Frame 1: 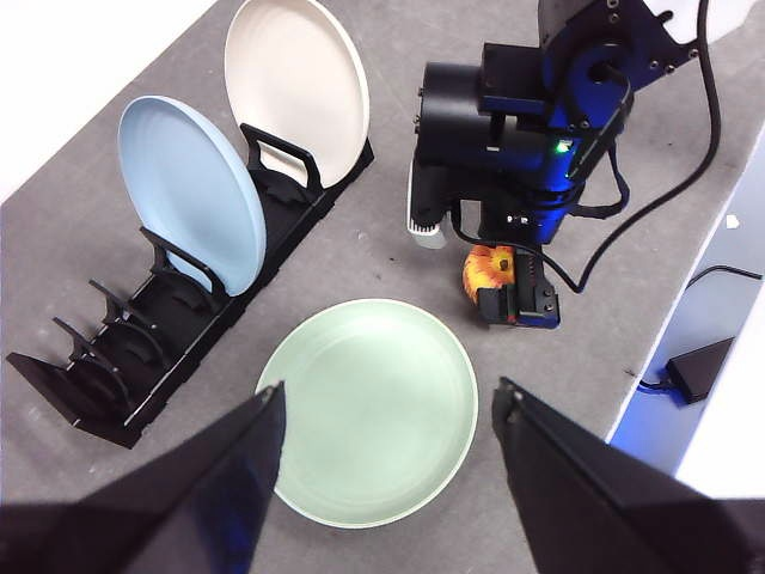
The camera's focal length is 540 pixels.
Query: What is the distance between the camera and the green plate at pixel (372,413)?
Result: Approximately 48.5 cm.
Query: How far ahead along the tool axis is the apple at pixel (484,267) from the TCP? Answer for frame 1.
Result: Approximately 33.1 cm.
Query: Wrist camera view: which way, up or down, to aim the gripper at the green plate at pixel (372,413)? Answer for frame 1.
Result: Down.
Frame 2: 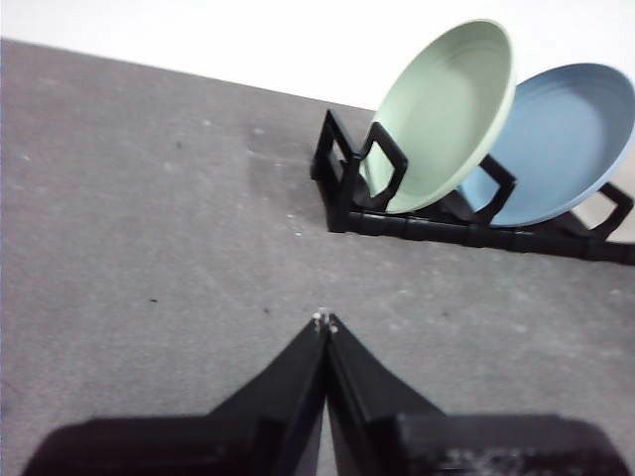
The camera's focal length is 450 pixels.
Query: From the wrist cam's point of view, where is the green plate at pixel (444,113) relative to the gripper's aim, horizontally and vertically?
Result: Right 12.2 cm, up 3.0 cm.
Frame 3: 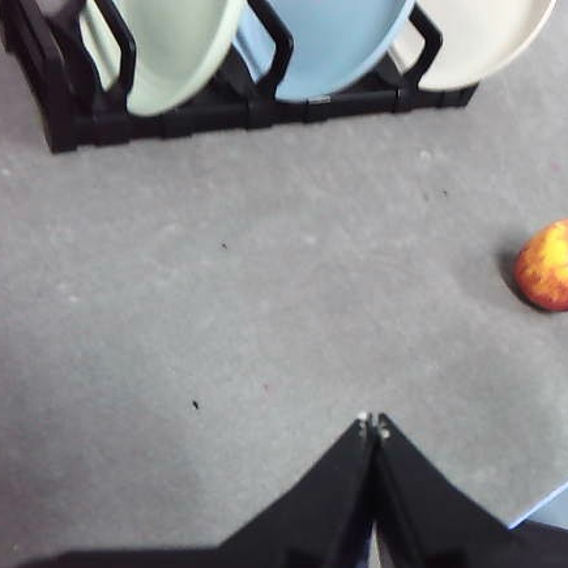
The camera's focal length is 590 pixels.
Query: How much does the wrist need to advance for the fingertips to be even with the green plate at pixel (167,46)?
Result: Approximately 34.6 cm.
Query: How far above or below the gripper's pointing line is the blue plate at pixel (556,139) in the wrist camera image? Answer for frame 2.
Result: Up 0.2 cm.
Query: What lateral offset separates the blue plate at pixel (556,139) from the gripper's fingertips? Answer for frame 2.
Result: Right 24.6 cm.
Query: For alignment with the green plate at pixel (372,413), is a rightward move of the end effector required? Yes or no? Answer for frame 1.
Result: No.
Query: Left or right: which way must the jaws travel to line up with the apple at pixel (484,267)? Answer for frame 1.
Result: Right.
